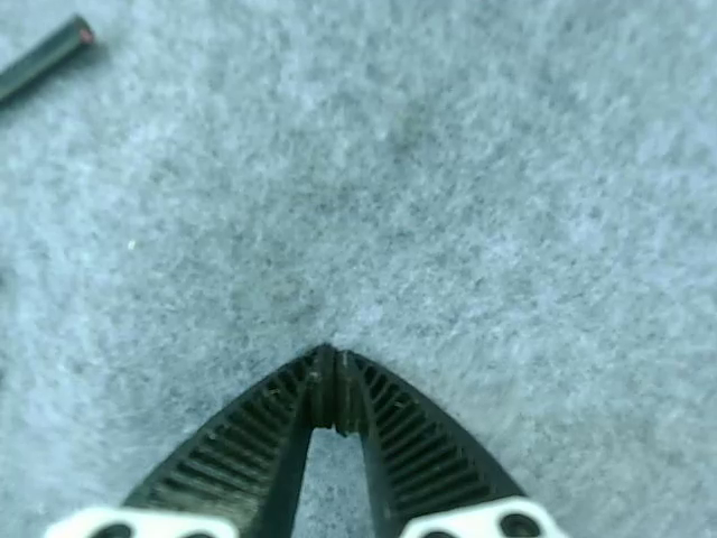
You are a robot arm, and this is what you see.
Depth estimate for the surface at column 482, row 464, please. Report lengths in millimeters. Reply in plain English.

The estimated depth of the surface at column 482, row 464 from the camera is 86 mm.

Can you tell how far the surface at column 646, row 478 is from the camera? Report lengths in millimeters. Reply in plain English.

Measured from the camera, the surface at column 646, row 478 is 123 mm away.

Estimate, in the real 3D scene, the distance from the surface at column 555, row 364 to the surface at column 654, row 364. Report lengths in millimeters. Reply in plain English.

From the surface at column 555, row 364 to the surface at column 654, row 364 it is 22 mm.

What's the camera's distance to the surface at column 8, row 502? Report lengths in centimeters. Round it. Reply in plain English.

From the viewpoint of this photo, the surface at column 8, row 502 is 13 cm away.

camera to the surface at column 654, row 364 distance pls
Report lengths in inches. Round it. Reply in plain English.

In camera coordinates, the surface at column 654, row 364 has a depth of 4 in.

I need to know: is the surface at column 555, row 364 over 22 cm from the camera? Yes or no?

No.

